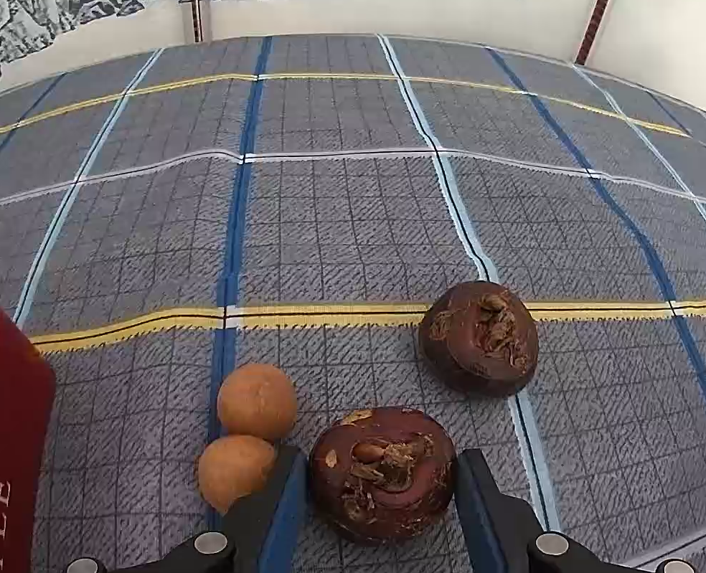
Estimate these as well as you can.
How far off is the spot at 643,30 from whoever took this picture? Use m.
0.44 meters
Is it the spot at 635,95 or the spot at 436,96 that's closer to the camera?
the spot at 436,96
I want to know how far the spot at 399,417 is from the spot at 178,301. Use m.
0.10 meters
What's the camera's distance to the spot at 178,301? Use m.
0.16 meters
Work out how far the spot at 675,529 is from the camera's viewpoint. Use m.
0.11 meters
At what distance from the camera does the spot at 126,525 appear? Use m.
0.11 meters
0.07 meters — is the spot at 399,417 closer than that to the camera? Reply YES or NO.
NO
